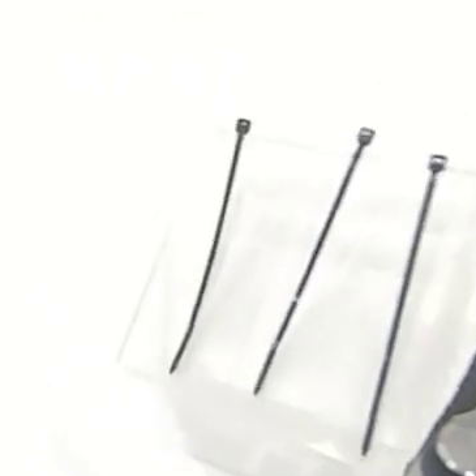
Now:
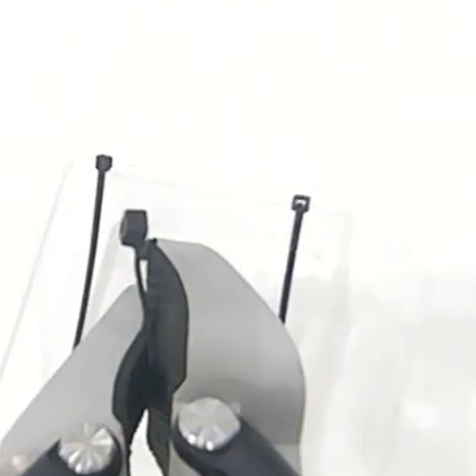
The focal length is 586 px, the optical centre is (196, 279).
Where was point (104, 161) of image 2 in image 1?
[244, 124]
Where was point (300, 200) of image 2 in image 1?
[437, 159]
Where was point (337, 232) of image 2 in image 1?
[470, 199]
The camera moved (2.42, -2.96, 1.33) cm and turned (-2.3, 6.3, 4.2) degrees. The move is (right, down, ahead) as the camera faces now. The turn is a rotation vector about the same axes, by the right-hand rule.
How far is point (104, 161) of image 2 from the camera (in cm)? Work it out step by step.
Same point in image 1: (244, 124)
Lens distortion: small
Without the rotation = (244, 124) rotated by (2.3, -6.3, -4.2) degrees = (167, 98)
Disparity in x = 167 - 104 = 63 px
Pixels from centre = 167 - 196 = -29 px
Depth = (focal length * move right - pixels from centre * move ahead) / disparity = (586 * 2.42 - (-29) * 1.33) / 63 = (1418.12 - (-38.57)) / 63 = 1456.69 / 63 = 23.1 cm
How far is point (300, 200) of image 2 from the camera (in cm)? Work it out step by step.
Same point in image 1: (437, 159)
Lens distortion: small
Without the rotation = (437, 159) rotated by (2.3, -6.3, -4.2) degrees = (357, 125)
Disparity in y = 125 - 200 = -75 px
Pixels from centre = 125 - 279 = -154 px
Depth = (focal length * move down - pixels from centre * move ahead) / disparity = (586 * (-2.96) - (-154) * 1.33) / (-75) = (-1734.56 - (-204.82)) / (-75) = -1529.74 / (-75) = 20.4 cm
